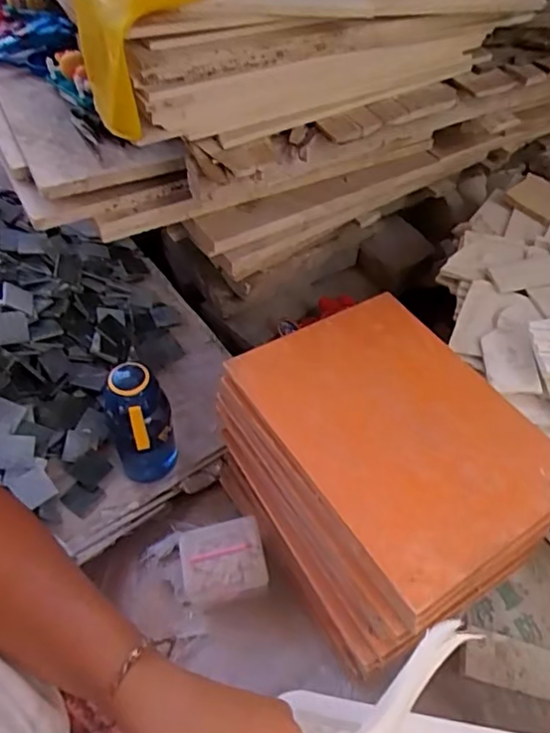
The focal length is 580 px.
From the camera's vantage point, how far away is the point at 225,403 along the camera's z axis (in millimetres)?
760

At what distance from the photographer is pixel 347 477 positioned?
0.634 m

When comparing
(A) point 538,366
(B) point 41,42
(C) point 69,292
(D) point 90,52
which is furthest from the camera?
(C) point 69,292

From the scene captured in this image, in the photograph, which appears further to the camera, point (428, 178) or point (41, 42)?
point (428, 178)

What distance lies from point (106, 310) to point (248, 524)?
0.489 meters

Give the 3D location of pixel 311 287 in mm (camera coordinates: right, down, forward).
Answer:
(82, -175, 1277)

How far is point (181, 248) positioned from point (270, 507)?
598 millimetres

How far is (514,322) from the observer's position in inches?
33.76

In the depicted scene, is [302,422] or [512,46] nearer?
[302,422]

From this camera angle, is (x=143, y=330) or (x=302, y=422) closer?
(x=302, y=422)

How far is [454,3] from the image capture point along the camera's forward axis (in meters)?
0.713

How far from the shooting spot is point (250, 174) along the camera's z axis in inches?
28.60

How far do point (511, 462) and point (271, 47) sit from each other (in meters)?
0.552

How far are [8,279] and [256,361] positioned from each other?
0.492 m

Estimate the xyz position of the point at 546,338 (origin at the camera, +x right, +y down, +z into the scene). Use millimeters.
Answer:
(380, -39, 797)

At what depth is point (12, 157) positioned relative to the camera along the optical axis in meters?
0.800

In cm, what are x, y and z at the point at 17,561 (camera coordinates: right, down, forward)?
(-14.9, 11.2, 34.9)

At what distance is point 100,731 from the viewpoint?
0.413 meters

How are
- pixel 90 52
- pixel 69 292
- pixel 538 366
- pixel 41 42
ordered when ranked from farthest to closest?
pixel 69 292
pixel 41 42
pixel 538 366
pixel 90 52

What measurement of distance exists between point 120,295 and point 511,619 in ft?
2.791

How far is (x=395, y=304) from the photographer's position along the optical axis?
80.5cm

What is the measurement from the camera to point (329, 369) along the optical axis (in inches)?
28.92

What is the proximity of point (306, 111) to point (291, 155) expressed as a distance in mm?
59
